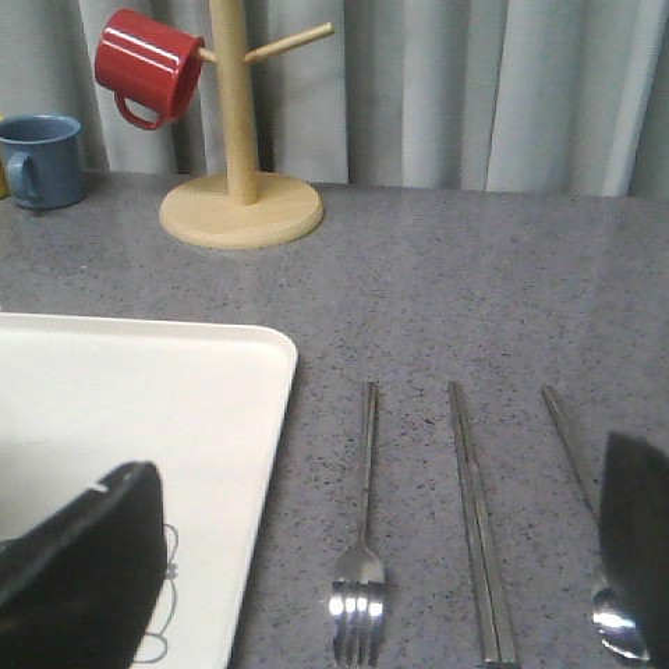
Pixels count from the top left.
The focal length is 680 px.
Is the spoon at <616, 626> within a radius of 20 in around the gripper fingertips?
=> yes
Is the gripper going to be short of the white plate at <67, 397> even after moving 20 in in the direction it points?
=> no
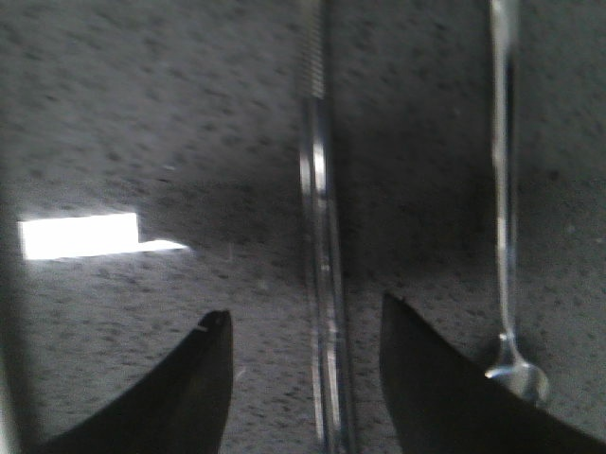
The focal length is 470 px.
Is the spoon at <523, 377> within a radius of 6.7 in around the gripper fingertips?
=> yes
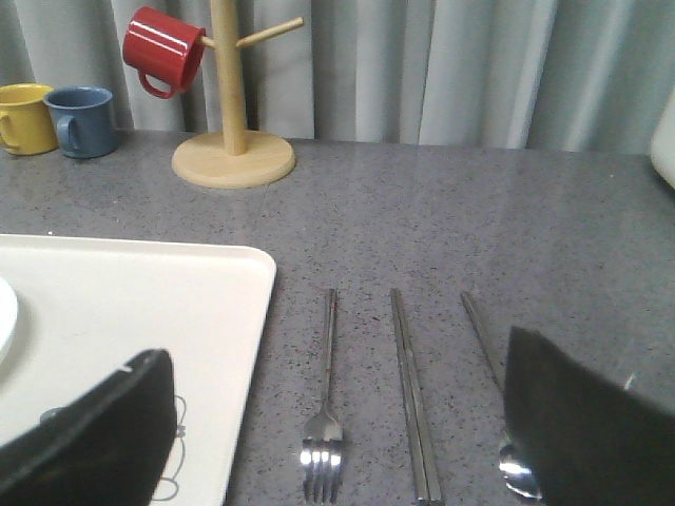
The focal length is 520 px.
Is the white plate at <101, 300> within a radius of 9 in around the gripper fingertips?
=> no
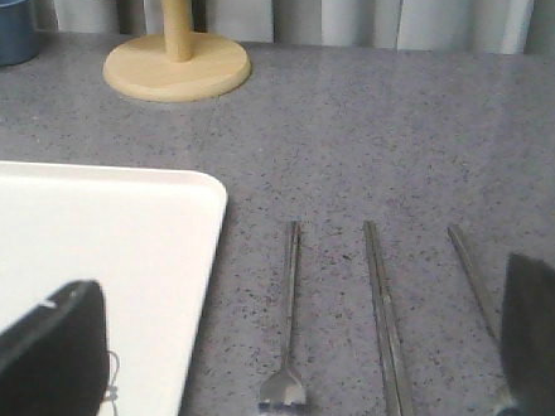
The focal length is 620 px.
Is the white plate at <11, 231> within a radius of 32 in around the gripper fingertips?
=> yes
